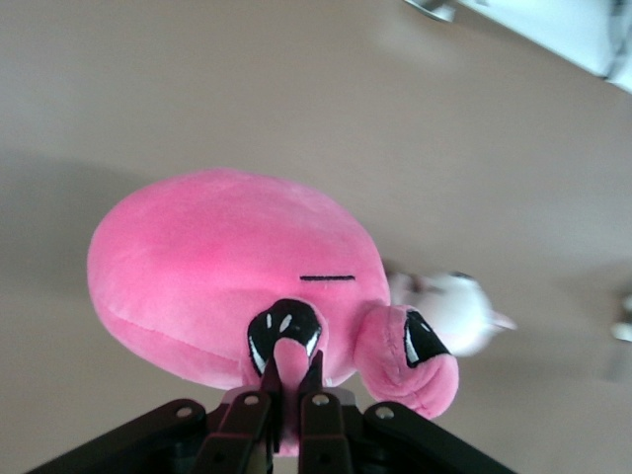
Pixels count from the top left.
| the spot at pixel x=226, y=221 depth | 18.4 cm |
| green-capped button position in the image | green-capped button not found |
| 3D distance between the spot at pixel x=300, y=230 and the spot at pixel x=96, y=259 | 9.5 cm |
